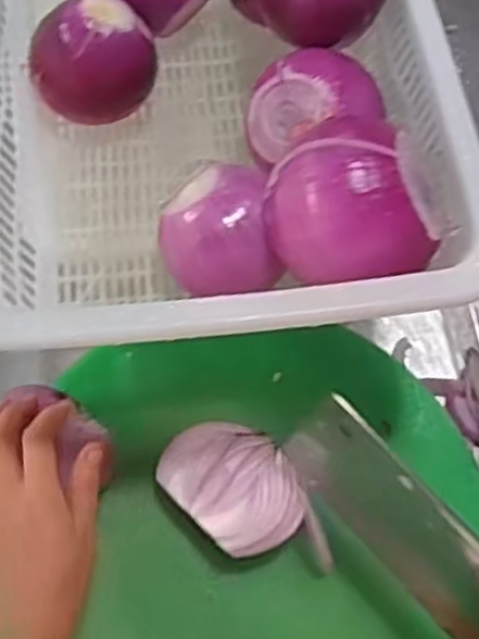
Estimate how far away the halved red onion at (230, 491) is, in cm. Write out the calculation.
Edges: (181, 432), (288, 541)
Physical size ~ 11.0 cm
Size in the image = sqrt((288 - 181)**2 + (541 - 432)**2) = 153 px
Focal length ~ 790 px
Depth = focal length * physical size / size in the image = 790 * 11.0 / 153 = 56.8 cm
